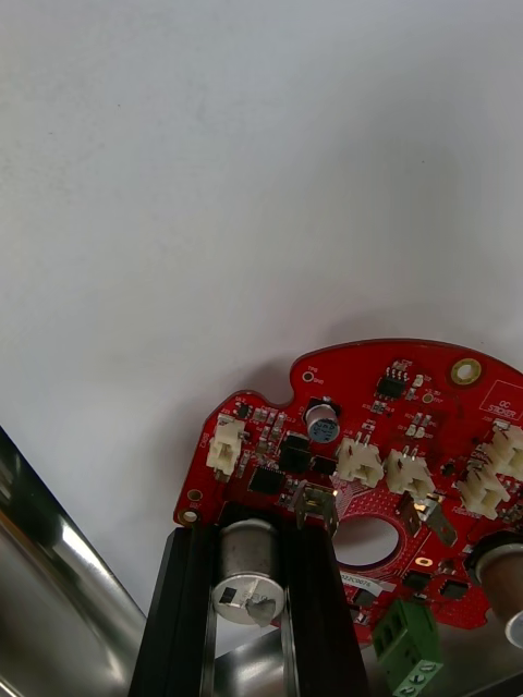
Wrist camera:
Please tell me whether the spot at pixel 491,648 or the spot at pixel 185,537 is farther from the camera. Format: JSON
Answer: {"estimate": "spot at pixel 491,648"}
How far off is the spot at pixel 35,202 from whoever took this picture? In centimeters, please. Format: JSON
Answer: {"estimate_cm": 8.7}
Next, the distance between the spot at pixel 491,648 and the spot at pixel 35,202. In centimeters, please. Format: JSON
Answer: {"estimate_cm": 18.5}
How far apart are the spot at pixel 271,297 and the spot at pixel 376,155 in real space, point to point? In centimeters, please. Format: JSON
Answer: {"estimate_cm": 3.9}
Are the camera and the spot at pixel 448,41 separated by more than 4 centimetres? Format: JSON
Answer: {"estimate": true}
